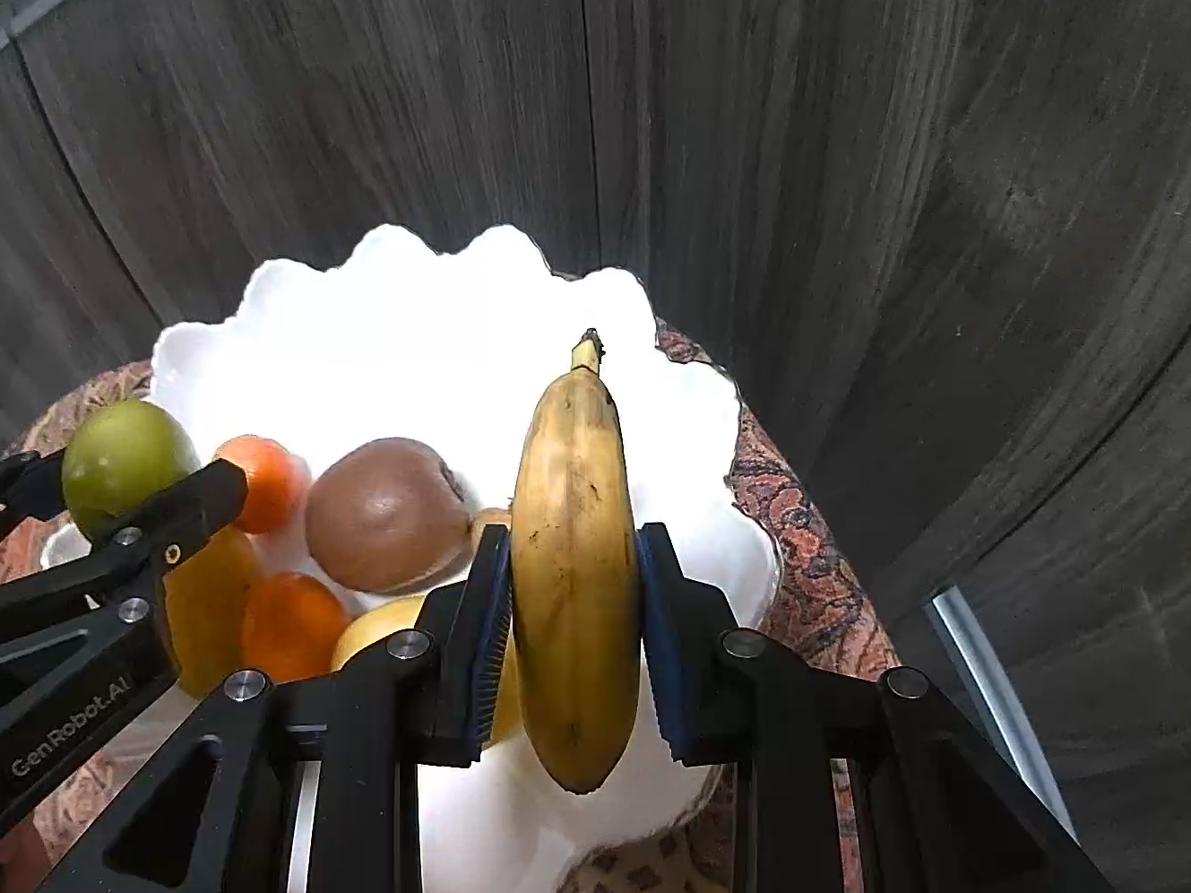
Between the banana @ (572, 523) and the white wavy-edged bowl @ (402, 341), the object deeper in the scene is the white wavy-edged bowl.
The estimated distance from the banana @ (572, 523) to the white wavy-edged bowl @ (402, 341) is 17.6 cm.
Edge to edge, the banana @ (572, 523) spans 2.4 cm.
